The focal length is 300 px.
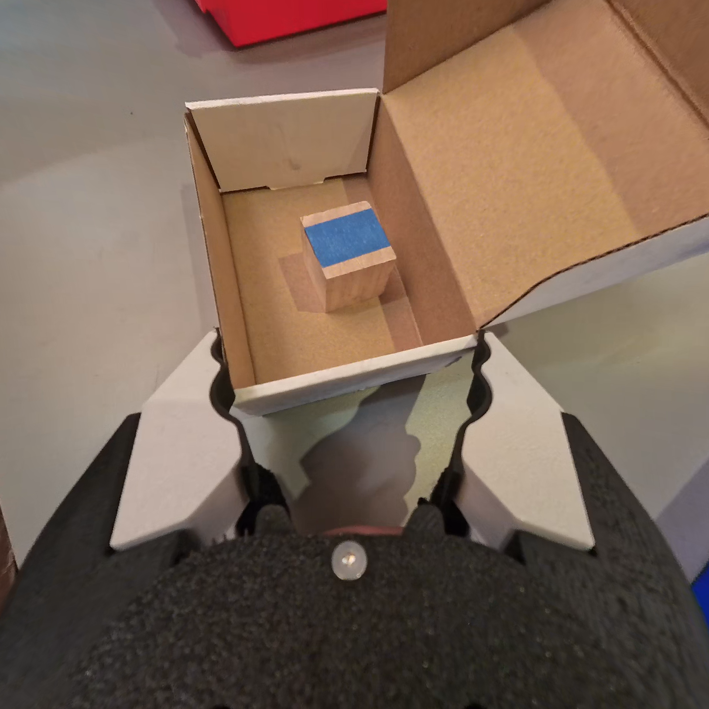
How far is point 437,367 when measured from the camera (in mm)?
161

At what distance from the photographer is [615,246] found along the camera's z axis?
116mm

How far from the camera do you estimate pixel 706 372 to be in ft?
0.653

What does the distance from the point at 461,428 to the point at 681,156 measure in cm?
14.1

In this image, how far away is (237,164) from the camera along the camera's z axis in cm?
18.1

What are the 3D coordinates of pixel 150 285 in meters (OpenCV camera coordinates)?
(-0.121, -0.041, 0.176)

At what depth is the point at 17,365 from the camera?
0.155 m

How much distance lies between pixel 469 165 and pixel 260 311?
13.4 cm

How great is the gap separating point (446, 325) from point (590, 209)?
0.240 feet

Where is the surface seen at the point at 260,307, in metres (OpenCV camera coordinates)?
(-0.057, -0.028, 0.178)

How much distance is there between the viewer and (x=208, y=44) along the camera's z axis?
0.784 feet

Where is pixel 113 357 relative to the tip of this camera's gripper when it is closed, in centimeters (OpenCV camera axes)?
(-13.0, 1.7, 0.9)

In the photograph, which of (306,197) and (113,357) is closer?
(113,357)

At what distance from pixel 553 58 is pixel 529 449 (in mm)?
180

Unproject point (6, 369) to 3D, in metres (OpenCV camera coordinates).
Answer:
(-0.180, 0.008, 0.154)

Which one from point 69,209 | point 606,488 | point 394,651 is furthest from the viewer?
point 69,209

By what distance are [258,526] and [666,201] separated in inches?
6.90

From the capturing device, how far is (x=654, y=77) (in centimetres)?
12.2

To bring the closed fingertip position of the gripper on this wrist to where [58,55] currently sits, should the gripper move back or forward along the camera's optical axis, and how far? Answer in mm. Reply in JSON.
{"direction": "forward", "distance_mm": 66}

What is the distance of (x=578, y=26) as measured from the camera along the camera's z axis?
0.137 m

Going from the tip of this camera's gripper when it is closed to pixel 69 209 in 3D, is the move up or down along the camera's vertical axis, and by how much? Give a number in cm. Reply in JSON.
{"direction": "up", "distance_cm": 7.4}

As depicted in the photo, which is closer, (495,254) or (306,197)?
(495,254)

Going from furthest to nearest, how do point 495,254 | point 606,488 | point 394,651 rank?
point 495,254
point 606,488
point 394,651

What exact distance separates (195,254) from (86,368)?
0.086 meters

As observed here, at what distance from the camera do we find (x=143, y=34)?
0.234 meters

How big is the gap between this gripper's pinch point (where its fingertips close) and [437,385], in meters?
0.065

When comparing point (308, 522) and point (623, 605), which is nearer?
point (623, 605)
